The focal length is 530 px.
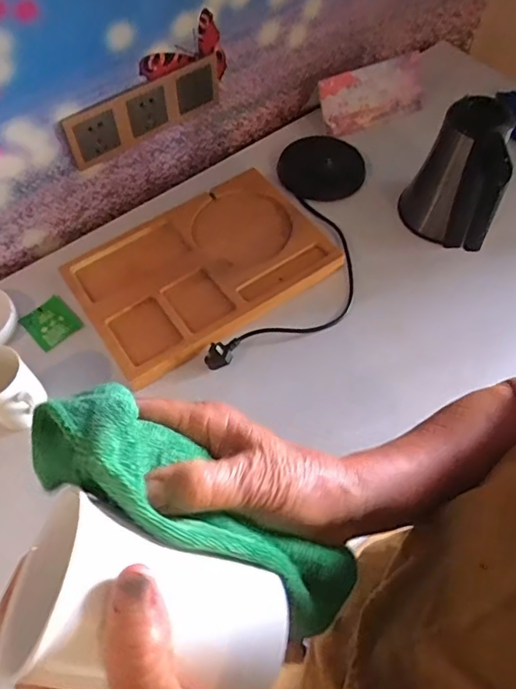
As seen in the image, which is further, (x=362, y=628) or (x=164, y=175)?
(x=164, y=175)

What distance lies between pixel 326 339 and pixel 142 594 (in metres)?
0.53

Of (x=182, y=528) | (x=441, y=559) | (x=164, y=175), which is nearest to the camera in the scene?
(x=182, y=528)

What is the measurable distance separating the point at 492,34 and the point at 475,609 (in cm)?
93.9

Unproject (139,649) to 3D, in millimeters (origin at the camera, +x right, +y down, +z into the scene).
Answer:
(-39, 101, 176)

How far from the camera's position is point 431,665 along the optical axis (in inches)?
9.80

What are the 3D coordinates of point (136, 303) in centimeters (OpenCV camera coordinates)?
(-16.2, -5.5, 69.3)

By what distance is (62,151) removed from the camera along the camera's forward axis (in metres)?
0.66

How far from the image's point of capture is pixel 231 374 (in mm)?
658

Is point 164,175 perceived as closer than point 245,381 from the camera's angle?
No

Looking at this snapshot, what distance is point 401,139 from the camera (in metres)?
0.81

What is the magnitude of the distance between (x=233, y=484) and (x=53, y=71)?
551 millimetres

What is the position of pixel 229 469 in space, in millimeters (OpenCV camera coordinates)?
(-13, 57, 244)

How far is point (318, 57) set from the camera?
2.560ft

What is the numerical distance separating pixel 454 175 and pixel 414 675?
0.57 metres

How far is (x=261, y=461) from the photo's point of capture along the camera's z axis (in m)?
0.25

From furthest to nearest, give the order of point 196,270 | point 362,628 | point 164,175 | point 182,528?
point 164,175, point 196,270, point 362,628, point 182,528

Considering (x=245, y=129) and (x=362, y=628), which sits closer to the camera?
(x=362, y=628)

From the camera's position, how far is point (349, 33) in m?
0.76

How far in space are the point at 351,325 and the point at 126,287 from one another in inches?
11.93

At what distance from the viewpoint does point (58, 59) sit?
0.57m

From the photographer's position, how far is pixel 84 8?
552 mm

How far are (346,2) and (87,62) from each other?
0.36m
